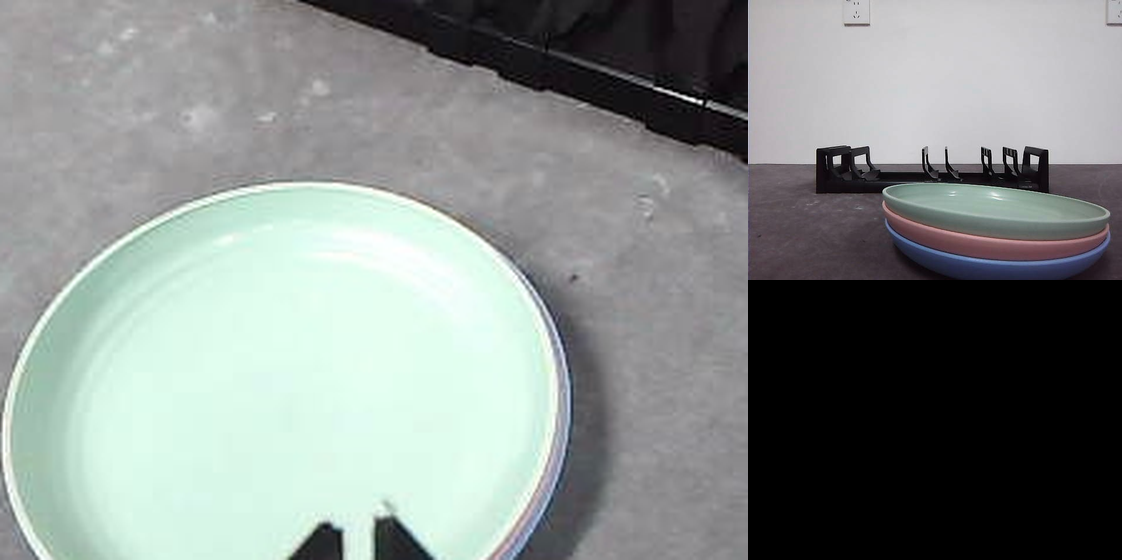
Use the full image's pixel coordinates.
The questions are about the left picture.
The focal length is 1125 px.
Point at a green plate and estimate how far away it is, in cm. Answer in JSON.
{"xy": [287, 395], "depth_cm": 44.5}
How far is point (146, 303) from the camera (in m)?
0.470
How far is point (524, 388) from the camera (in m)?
0.412
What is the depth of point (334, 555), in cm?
11.1
